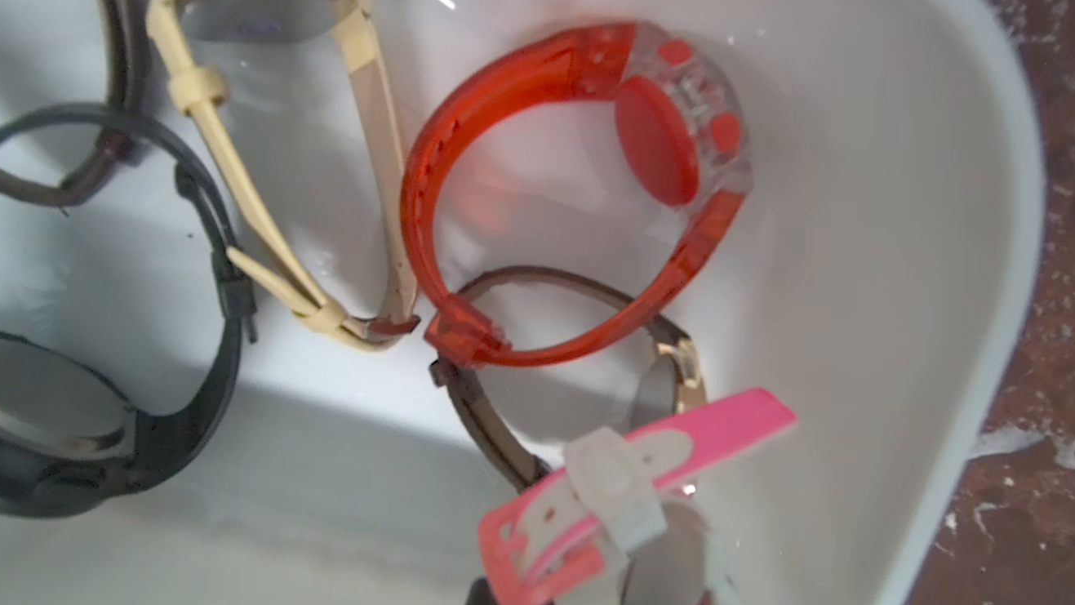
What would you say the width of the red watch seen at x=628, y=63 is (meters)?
0.074 m.

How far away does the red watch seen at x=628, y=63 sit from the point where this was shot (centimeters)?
12.1 cm.

